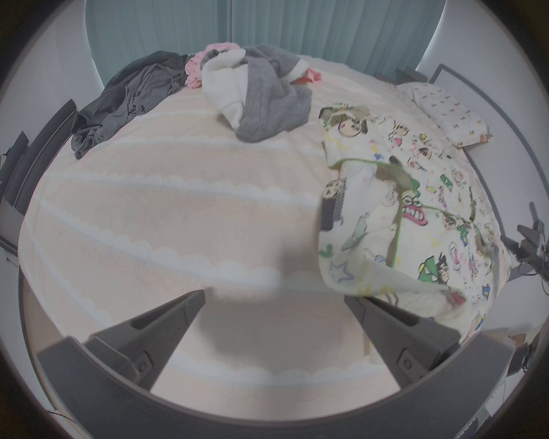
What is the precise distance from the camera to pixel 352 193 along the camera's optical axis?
116 mm

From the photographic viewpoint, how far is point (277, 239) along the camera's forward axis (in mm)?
123

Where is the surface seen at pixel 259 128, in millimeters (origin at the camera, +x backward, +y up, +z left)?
(-161, 109, 17)

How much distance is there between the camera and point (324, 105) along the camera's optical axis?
237 mm

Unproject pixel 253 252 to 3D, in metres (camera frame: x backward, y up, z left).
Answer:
(-0.117, -0.027, 0.016)

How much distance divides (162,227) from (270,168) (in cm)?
12.4

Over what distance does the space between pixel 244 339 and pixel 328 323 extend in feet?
0.21

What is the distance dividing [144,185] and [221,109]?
129mm

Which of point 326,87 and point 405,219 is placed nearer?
point 405,219

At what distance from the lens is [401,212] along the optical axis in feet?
0.47

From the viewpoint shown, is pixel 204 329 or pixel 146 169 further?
pixel 146 169

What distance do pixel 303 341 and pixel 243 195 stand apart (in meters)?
0.13

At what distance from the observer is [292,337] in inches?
3.59

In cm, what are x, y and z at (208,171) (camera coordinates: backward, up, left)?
(-14.9, 5.2, 7.1)

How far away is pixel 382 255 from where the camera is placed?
12.4 cm

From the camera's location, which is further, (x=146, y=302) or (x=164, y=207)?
(x=164, y=207)

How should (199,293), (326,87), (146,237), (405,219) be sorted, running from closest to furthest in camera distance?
1. (199,293)
2. (146,237)
3. (405,219)
4. (326,87)

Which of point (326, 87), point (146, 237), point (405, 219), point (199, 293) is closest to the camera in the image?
point (199, 293)

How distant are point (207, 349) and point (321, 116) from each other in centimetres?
30.8

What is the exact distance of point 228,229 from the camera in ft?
0.40

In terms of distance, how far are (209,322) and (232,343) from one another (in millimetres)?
23

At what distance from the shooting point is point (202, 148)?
0.536 feet

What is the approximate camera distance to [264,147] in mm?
172
